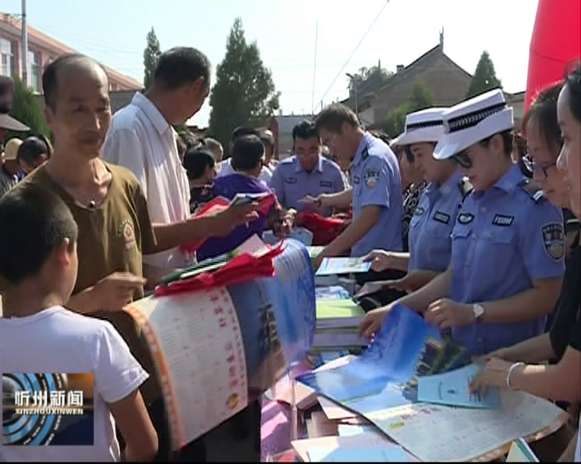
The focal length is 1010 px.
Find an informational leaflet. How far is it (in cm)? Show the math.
Position in the image: (228, 341)
Opposite edges: (164, 395), (311, 270)
Size in the image = sqrt((311 - 164)^2 + (395 - 270)^2) = 193 px
True size: about 48.1 cm
Depth = focal length * true size / size in the image = 1010 * 48.1 / 193 = 251.7 cm
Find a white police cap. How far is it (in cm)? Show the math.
Position in the image: (474, 122)
Opposite edges: (434, 150), (505, 101)
Size in the image = sqrt((505 - 434)^2 + (150 - 101)^2) = 86 px
True size: about 26.5 cm
Depth = focal length * true size / size in the image = 1010 * 26.5 / 86 = 311.2 cm
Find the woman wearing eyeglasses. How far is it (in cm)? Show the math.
Position in the image: (491, 240)
Opposite edges: (489, 351), (496, 90)
Size in the image = sqrt((496 - 489)^2 + (351 - 90)^2) = 261 px
True size: about 77.8 cm
Depth = focal length * true size / size in the image = 1010 * 77.8 / 261 = 301.1 cm
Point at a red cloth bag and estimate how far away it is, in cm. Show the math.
Position in the image: (226, 273)
Opposite edges: (155, 294), (281, 252)
Size in the image = sqrt((281 - 155)^2 + (294 - 252)^2) = 133 px
True size: about 34.1 cm
Depth = focal length * true size / size in the image = 1010 * 34.1 / 133 = 259.0 cm
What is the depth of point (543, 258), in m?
2.897
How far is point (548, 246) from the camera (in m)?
2.908
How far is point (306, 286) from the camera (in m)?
2.889
